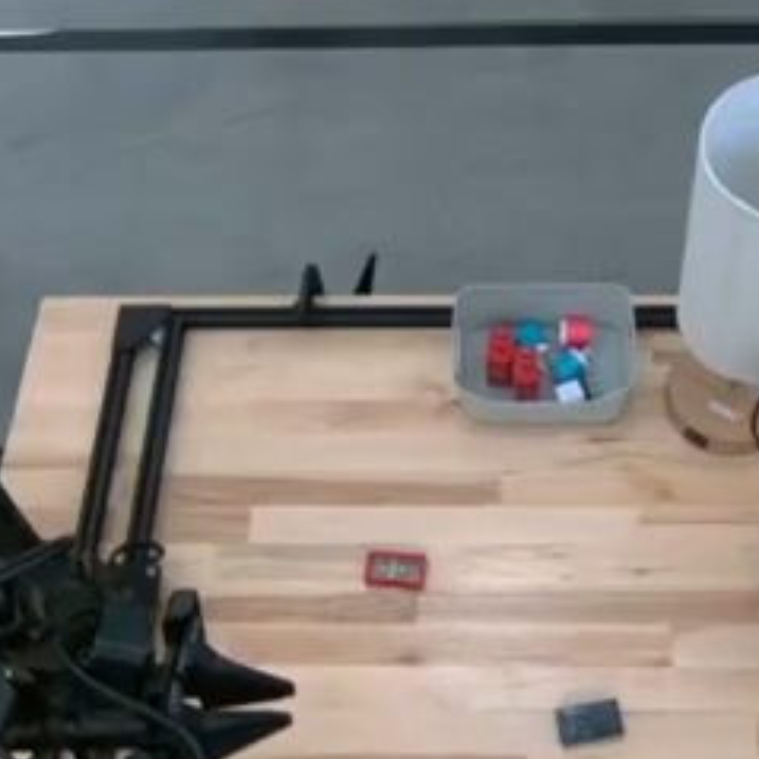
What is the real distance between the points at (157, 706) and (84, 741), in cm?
5.1
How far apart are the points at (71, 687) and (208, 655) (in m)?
0.088
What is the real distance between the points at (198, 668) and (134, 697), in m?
0.048
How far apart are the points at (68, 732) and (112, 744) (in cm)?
2.9
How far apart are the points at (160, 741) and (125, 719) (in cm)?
2.9
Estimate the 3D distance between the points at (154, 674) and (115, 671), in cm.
6.4
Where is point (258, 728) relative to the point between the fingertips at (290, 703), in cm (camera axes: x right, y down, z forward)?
-1.7, 1.2, -2.0
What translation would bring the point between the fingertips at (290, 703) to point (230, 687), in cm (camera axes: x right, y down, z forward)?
-4.5, -0.8, 1.1
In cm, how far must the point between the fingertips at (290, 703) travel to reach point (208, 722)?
5.7
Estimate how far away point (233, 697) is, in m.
0.716
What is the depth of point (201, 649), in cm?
70.0
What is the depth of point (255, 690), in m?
0.709
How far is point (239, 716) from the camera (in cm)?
67.5
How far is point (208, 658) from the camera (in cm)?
70.0
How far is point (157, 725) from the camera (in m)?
0.655
